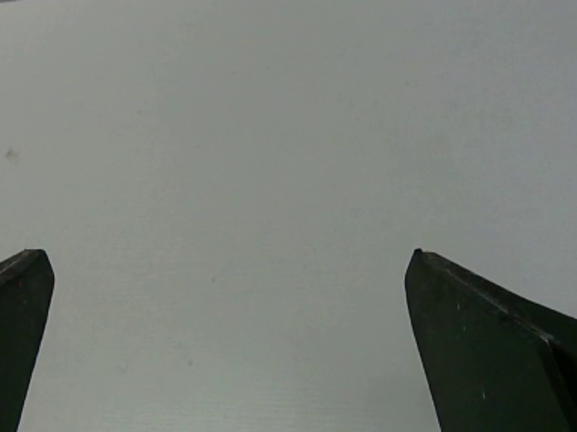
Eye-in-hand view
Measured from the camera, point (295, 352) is 44.7 cm away.
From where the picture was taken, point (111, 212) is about 53.1 cm away.
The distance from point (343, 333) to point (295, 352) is 3.8 cm.
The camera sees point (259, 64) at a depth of 60.1 cm.
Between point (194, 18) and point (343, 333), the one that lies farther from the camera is point (194, 18).
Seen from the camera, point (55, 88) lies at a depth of 62.3 cm.
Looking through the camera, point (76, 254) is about 51.2 cm away.
